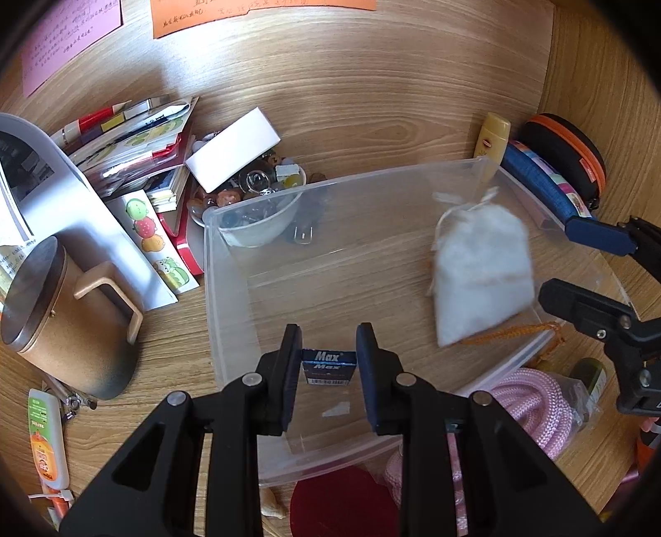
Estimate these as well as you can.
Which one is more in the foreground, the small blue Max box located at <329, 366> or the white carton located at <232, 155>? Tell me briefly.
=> The small blue Max box is nearer.
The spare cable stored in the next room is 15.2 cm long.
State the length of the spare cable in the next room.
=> The spare cable is 15.2 cm long.
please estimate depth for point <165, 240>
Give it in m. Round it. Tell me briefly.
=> Close to 0.16 m.
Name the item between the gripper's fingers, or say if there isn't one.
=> A small dark blue box marked Max
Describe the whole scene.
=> A clear plastic bin holding a white drawstring pouch sits on a wood-grain surface, with a black gripper reaching over it. Around it are a lidded brown mug, books and papers, a white bowl of small items, and a coil of pink rope. Pink and orange notes with handwriting are at the top left.
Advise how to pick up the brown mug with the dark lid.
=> Grip it by the handle, keeping it upright
